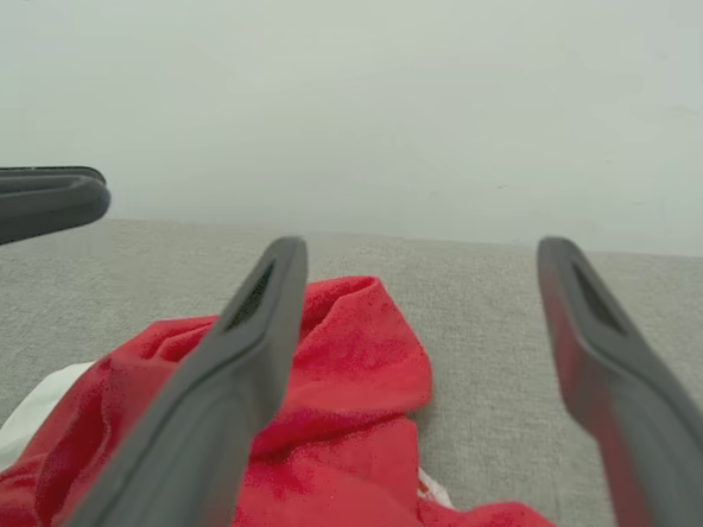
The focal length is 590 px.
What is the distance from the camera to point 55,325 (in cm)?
35.1

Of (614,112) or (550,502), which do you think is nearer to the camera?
(550,502)

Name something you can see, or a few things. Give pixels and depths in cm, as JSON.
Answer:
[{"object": "garment", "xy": [358, 467], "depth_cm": 21.3}]

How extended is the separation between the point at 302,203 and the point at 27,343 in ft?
1.124

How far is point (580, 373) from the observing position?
0.079 metres

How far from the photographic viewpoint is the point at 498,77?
0.533 m

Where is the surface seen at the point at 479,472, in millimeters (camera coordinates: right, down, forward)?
(54, 89, 247)

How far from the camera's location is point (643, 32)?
1.601ft

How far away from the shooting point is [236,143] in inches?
24.38

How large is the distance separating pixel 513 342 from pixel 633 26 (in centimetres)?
35.0

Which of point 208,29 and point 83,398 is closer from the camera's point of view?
point 83,398

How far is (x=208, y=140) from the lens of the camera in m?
0.624

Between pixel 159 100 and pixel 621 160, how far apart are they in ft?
1.565

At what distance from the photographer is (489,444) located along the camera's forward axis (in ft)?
0.849

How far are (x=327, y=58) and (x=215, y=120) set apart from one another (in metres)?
0.138

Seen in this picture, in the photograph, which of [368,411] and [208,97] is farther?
[208,97]

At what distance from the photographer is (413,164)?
1.941 ft

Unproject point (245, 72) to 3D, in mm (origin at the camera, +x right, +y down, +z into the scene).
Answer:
(-106, -191, 580)
